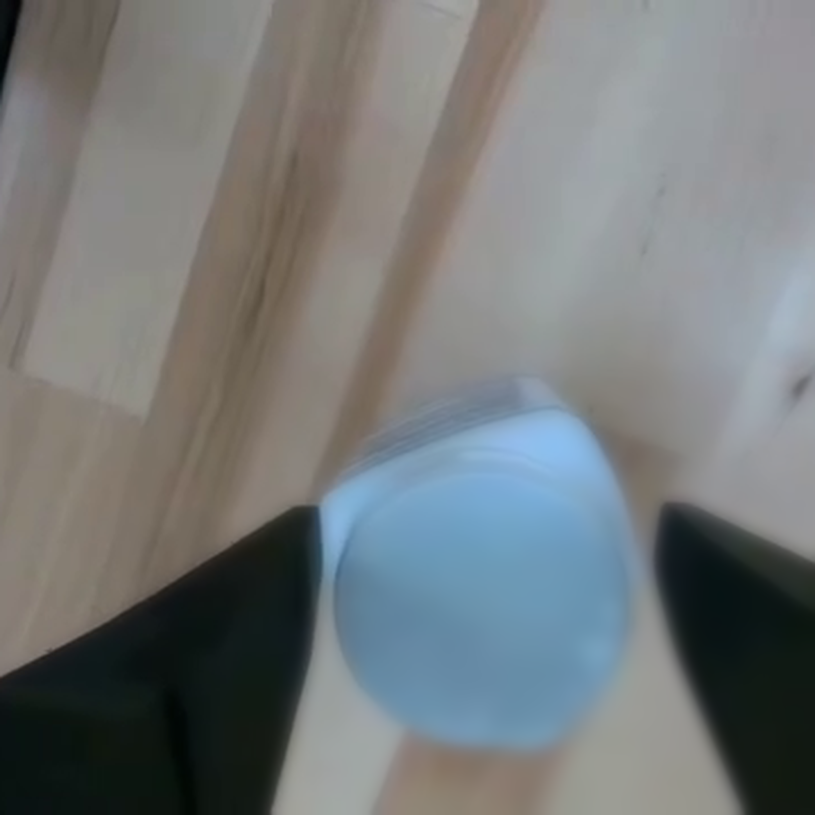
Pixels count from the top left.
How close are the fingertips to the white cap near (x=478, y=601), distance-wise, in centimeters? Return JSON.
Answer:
{"value_cm": 2}
